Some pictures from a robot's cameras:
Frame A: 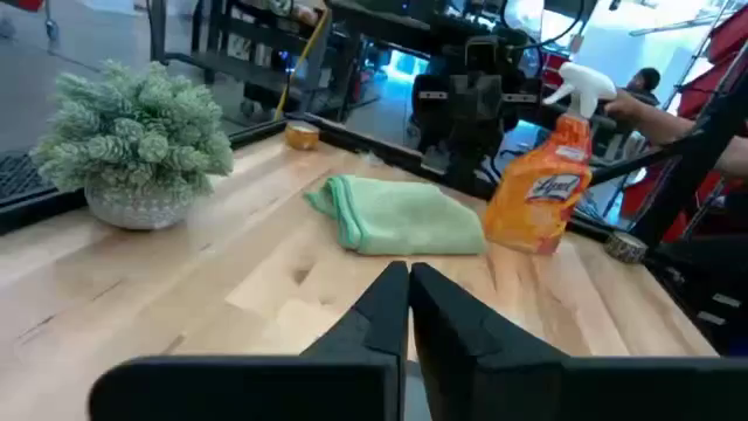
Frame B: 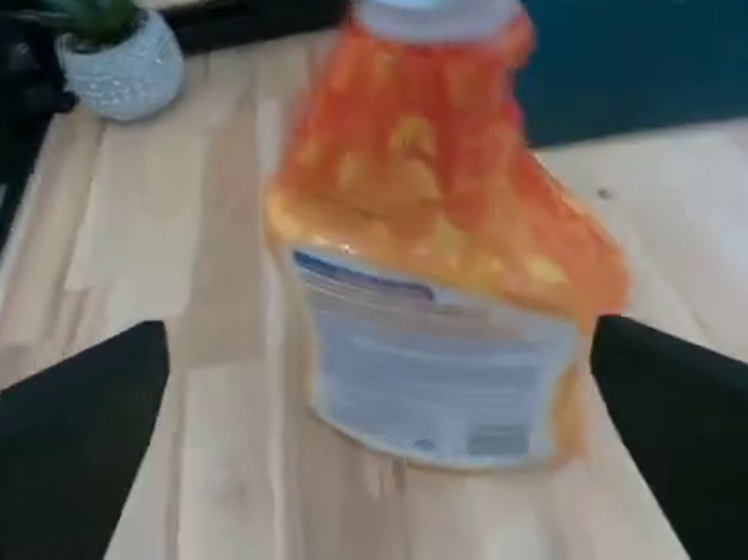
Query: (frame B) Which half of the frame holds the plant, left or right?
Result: left
